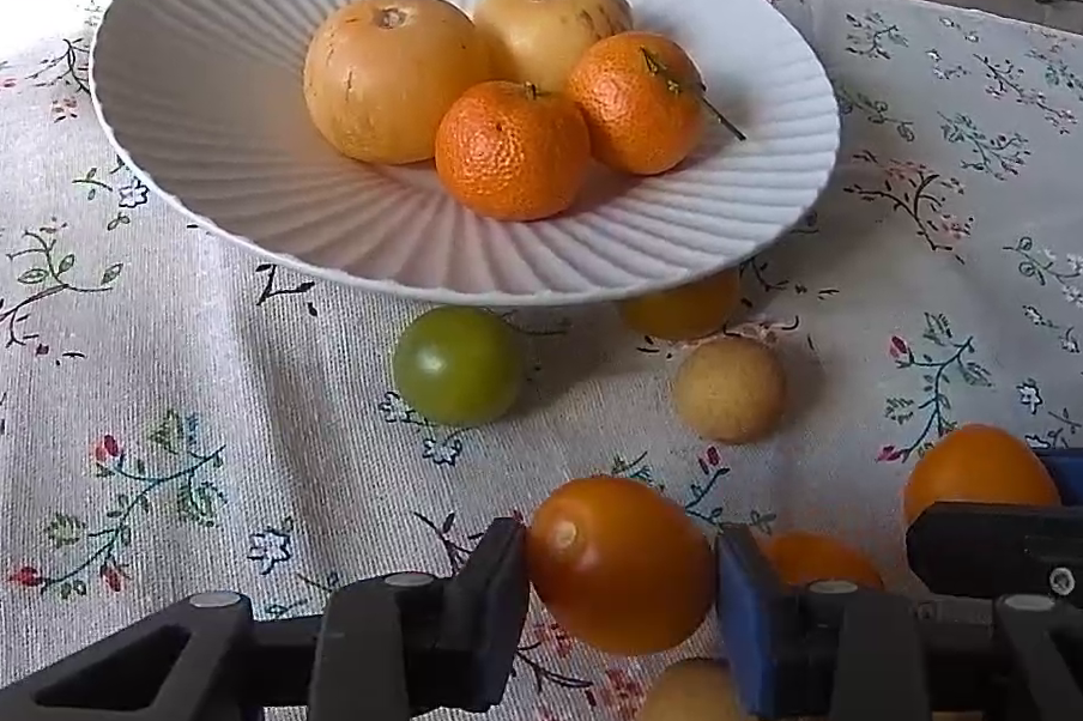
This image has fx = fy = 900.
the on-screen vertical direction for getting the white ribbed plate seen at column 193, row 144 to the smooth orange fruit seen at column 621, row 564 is down
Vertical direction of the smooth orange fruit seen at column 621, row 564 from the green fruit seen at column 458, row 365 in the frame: down
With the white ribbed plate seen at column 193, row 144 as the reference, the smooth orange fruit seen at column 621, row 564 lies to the right in the picture.
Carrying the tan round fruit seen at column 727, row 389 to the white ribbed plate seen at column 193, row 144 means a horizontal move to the left in the frame.
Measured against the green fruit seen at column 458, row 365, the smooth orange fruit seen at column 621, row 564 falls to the right in the image.
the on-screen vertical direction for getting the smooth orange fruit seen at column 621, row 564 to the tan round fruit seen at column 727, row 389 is up
